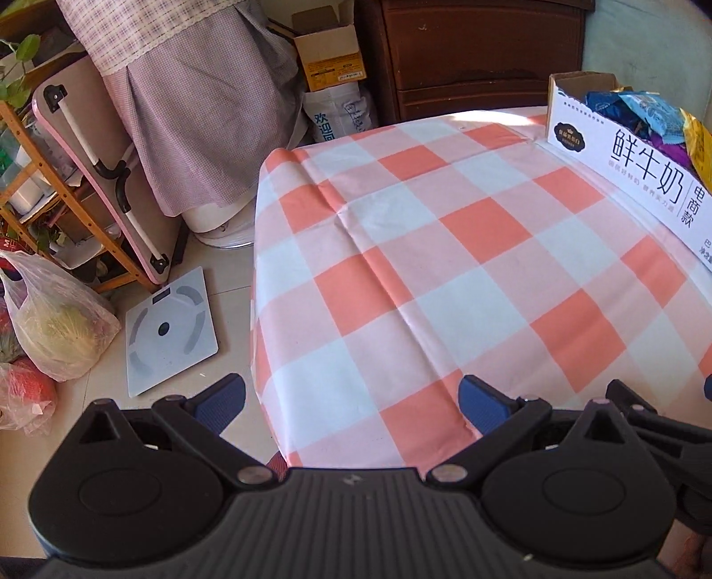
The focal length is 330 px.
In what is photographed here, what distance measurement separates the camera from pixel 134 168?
593 millimetres

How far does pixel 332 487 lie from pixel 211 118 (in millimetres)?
647

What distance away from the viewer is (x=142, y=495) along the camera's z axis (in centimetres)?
4.6

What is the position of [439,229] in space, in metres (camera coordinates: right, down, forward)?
(0.069, -0.055, 0.253)

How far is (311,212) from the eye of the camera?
0.291 m

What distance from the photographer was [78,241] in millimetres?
676

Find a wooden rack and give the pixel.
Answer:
(66,195)

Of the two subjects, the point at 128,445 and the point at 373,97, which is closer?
the point at 128,445

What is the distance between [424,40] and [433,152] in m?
0.329

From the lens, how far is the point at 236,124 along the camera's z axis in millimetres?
549

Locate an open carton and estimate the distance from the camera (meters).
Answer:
(329, 54), 0.542 meters

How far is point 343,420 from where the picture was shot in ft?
0.628

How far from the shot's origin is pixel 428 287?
0.741 ft

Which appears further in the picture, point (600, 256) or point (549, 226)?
point (549, 226)

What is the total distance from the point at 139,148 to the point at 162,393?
0.497m

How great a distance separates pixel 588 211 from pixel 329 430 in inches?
10.94

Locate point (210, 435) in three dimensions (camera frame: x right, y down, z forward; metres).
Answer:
(-0.035, 0.034, 0.072)

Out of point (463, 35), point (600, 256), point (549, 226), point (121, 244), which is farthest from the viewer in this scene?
point (121, 244)

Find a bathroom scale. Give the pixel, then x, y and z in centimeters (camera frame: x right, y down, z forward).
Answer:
(172,330), at (-39.6, 6.8, 65.5)

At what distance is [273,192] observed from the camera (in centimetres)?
32.4
